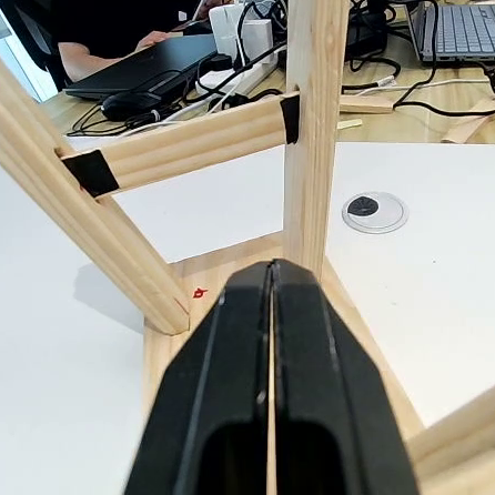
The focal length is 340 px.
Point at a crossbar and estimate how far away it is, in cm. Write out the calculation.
Location: (195, 141)
Edge pixels: (74, 178), (297, 115)
Size in pixels = sqrt((297 - 74)^2 + (178 - 115)^2) = 232 px
Actual size: about 11.0 cm
Depth = focal length * actual size / size in pixels = 340 * 11.0 / 232 = 16.1 cm
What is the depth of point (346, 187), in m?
0.301
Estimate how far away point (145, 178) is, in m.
0.167
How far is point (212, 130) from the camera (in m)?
0.161
